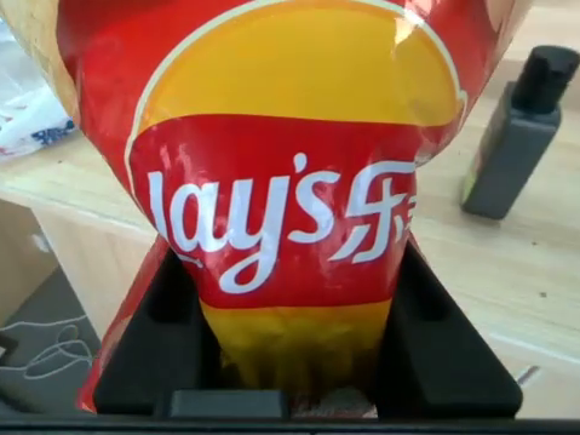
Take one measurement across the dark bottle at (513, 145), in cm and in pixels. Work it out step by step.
Real size ≈ 13.3 cm
Endpoints: (480, 216), (560, 48)
Size in pixels = sqrt((560 - 480)^2 + (216 - 48)^2) = 186 px
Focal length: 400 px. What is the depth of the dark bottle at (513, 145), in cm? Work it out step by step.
Distance = focal length * real size / size in pixels = 400 * 13.3 / 186 = 28.6 cm
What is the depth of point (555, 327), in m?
0.271
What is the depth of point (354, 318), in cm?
7.8
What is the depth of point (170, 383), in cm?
6.9
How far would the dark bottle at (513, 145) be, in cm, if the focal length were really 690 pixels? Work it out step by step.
Distance = focal length * real size / size in pixels = 690 * 13.3 / 186 = 49.3 cm
